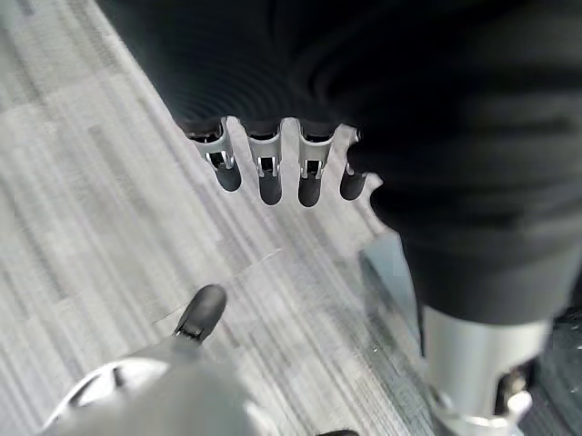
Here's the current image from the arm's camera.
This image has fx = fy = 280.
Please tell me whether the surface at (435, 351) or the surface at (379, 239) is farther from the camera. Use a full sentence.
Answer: Seen from the camera, of the surface at (435, 351) and the surface at (379, 239) the further one is the surface at (379, 239).
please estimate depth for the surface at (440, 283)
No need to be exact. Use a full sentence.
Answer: The estimated depth of the surface at (440, 283) from the camera is 73 millimetres.
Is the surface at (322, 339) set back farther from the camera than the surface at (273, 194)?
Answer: Yes.
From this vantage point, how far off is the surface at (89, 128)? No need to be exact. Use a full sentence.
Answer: The surface at (89, 128) lies at roughly 588 millimetres from the camera.
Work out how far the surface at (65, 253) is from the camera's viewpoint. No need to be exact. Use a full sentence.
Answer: Seen from the camera, the surface at (65, 253) lies at a depth of 557 millimetres.
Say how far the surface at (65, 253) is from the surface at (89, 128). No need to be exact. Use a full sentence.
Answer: The distance separating the surface at (65, 253) and the surface at (89, 128) is roughly 259 millimetres.
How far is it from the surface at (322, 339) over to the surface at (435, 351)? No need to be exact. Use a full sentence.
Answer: Taking depth into account, the surface at (322, 339) and the surface at (435, 351) are 557 millimetres apart.
